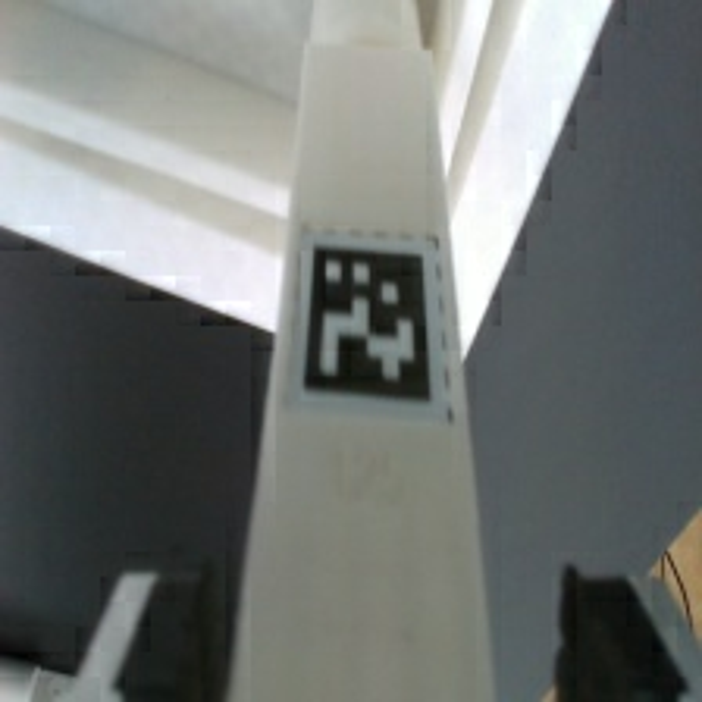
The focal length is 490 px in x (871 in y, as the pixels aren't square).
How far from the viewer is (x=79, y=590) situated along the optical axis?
0.30 metres

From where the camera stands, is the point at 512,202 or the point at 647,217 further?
the point at 647,217

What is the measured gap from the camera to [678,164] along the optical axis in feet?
0.57

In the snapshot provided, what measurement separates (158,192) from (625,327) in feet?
0.59

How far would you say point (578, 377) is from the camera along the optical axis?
21.9 cm

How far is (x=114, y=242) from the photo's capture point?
146 millimetres

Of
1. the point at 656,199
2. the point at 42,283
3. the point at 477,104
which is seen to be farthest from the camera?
the point at 42,283

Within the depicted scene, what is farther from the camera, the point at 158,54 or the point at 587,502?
the point at 587,502

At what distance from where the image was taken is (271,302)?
0.501ft

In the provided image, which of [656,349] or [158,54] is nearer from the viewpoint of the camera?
[158,54]

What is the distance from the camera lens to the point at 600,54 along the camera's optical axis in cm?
15.7

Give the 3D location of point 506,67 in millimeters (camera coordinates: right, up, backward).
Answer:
(38, 39, -125)

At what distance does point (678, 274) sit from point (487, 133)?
11.1cm

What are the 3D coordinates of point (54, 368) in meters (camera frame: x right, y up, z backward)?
(-0.135, -0.006, -0.222)

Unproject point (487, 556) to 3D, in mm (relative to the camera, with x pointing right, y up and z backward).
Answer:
(74, -67, -280)

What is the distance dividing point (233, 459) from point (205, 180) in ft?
0.41

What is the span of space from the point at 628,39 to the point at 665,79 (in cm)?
1.7

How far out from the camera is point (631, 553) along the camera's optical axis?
27.7 cm

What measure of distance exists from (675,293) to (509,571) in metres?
0.13

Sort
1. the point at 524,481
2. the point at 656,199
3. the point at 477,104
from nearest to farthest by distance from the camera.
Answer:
the point at 477,104 < the point at 656,199 < the point at 524,481

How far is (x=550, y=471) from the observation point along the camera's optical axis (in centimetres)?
24.6

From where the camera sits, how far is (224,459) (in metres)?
0.25

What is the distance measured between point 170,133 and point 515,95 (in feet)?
0.30
